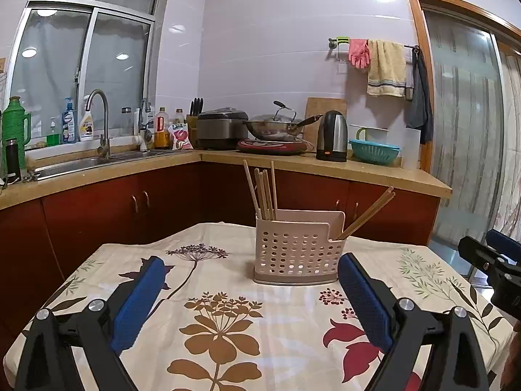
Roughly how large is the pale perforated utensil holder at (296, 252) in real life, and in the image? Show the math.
True span ~ 15.8 cm
Edges: (299, 285), (300, 210)
Span in the image = sqrt((300 - 299)**2 + (285 - 210)**2) = 75 px
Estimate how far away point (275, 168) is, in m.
0.897
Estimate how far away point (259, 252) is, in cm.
42.6
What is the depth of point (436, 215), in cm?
62.6
